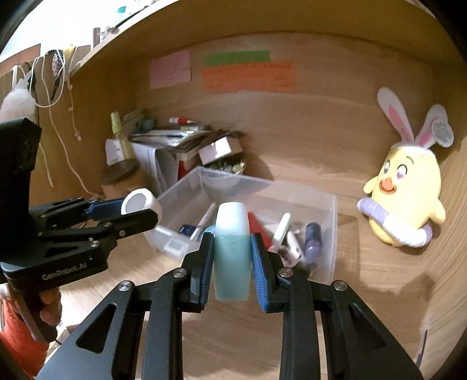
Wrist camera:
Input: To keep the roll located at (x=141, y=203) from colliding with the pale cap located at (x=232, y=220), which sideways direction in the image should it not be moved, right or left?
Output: Right.
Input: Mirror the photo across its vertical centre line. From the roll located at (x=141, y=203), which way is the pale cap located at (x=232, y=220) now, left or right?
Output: Left.
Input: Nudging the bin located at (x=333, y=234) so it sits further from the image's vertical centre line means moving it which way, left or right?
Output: Right.
